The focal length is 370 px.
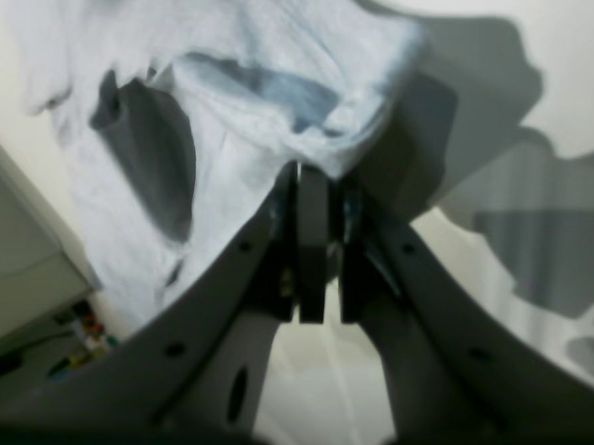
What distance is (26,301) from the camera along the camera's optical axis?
74.0 centimetres

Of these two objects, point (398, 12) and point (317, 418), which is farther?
point (317, 418)

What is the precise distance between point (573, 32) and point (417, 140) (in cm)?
6.0

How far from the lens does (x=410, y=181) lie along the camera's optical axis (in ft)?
0.509

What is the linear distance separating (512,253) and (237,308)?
0.394 ft

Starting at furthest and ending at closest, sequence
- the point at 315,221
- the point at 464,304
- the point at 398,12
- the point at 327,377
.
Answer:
the point at 327,377, the point at 398,12, the point at 315,221, the point at 464,304

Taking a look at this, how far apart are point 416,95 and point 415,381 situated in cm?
10.8

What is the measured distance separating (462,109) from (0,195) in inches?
34.99

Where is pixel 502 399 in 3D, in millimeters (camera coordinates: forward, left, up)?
(47, -28, -24)

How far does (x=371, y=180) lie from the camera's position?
0.531 ft

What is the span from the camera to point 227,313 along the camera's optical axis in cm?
6.6

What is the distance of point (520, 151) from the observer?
12.1 centimetres

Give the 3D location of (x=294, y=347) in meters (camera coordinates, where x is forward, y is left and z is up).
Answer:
(0.299, 0.001, -0.102)

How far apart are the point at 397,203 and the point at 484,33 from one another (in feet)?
0.239

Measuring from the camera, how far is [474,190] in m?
0.138

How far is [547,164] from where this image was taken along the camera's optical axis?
0.382ft

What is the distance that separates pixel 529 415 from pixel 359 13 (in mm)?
126

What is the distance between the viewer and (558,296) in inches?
5.29

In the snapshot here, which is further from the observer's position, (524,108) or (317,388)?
(317,388)

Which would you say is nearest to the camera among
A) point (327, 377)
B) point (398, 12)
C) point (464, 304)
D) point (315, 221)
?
point (464, 304)

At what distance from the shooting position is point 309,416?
347 mm

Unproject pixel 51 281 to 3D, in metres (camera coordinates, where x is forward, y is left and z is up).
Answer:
(0.765, 0.484, -0.117)
